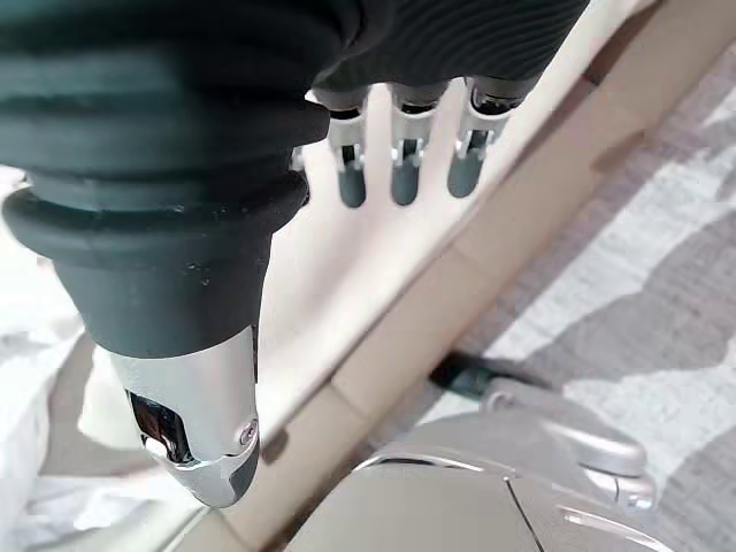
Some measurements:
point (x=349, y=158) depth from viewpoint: 0.149 m
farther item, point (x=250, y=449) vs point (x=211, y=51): Point (x=250, y=449)
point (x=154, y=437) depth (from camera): 0.073 m
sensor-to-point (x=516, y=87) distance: 0.093 m
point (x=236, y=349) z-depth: 0.069 m
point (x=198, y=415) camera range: 0.071 m
